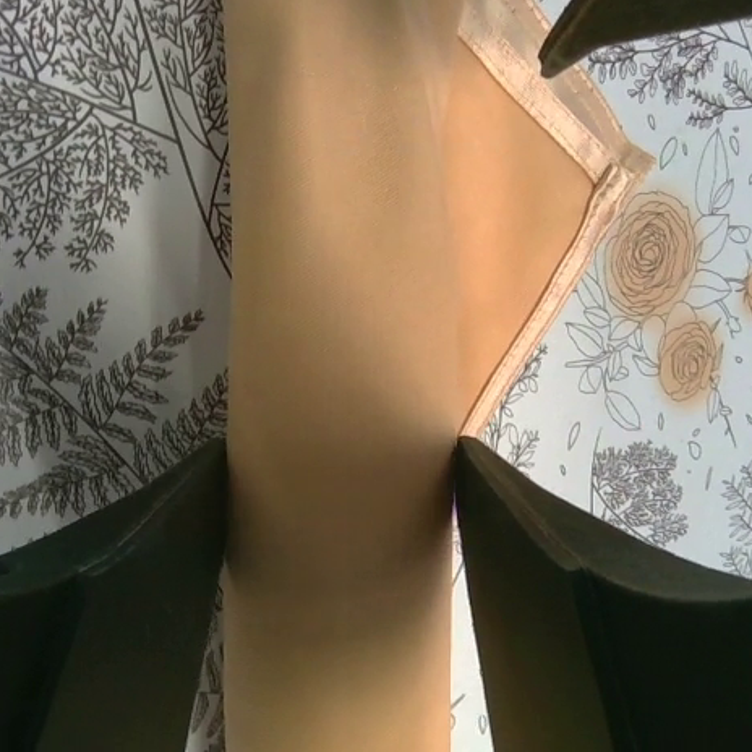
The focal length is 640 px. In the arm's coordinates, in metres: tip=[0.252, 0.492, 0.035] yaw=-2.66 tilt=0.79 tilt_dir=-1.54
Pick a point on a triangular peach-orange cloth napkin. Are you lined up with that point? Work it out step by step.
Triangular peach-orange cloth napkin: at (428, 192)
Going straight down, the gripper lands at: (341, 452)
Error right in the image ≈ 0.017 m
Error up in the image ≈ 0.059 m
Image right, in the arm's axes = (cos(yaw), sin(yaw)) = (cos(-2.66), sin(-2.66)) = (-0.886, -0.463)
Image up, in the arm's axes = (-sin(yaw), cos(yaw)) = (0.463, -0.886)
Move = error right · image right + error up · image up = 0.017 · (-0.886, -0.463) + 0.059 · (0.463, -0.886) = (0.012, -0.060) m
New position = tip + move = (0.252, 0.492) + (0.012, -0.060) = (0.264, 0.432) m
Length of the move = √(0.012² + (-0.060)²) = 0.061 m
Lined up (within 0.02 m)? 0.061 ≥ 0.02, so no
